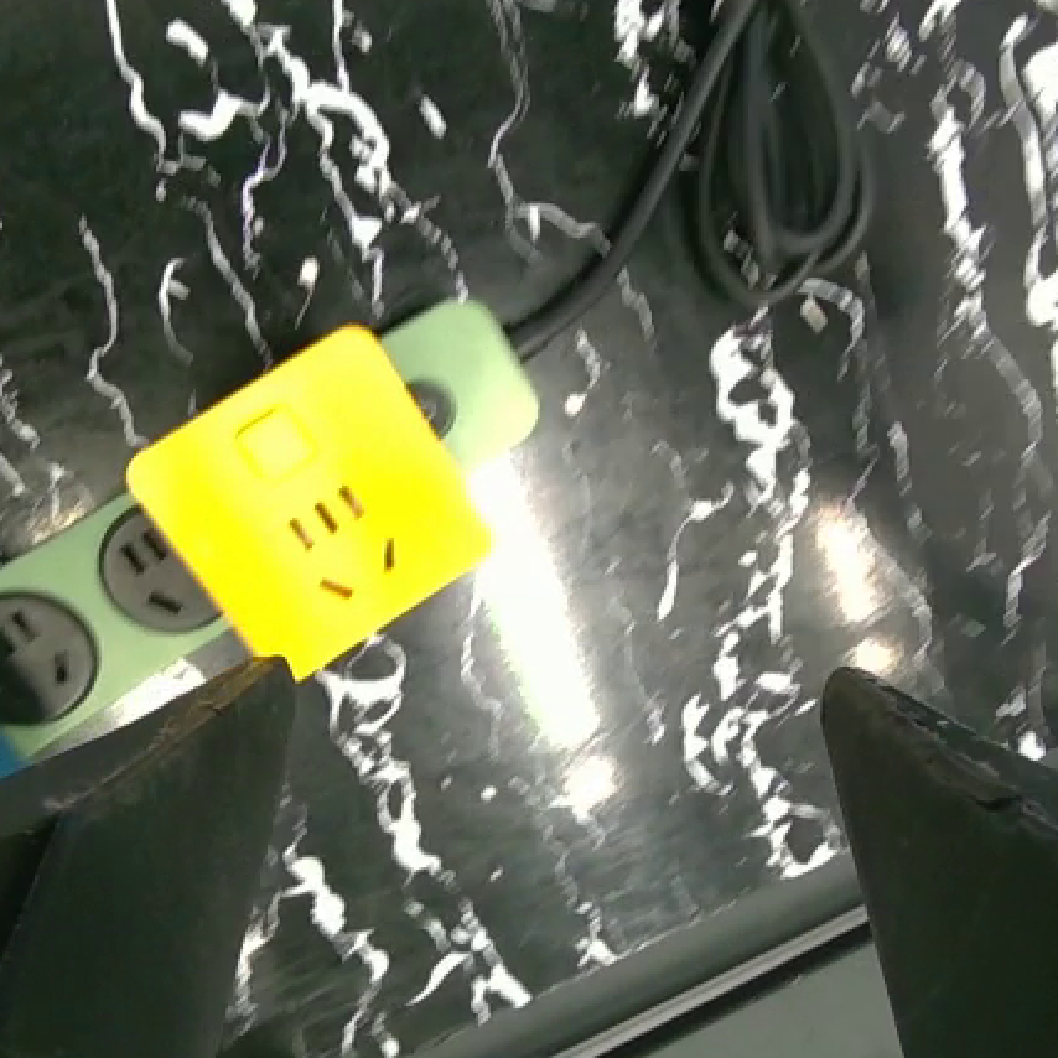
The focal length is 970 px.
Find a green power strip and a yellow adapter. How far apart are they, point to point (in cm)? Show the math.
Green power strip: pixel (457, 360), depth ≈ 27.1 cm
Yellow adapter: pixel (313, 501), depth ≈ 20.7 cm
Gap in the image plane ≈ 5.0 cm
Depth gap = 27.1 − 20.7 = 6.4 cm
Straight-line distance = √(gap in the image plane² + depth gap²) = √(5.0² + 6.4²) = 8.1 cm
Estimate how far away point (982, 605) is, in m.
0.372
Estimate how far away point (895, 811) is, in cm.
11.9
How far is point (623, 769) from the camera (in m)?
0.340
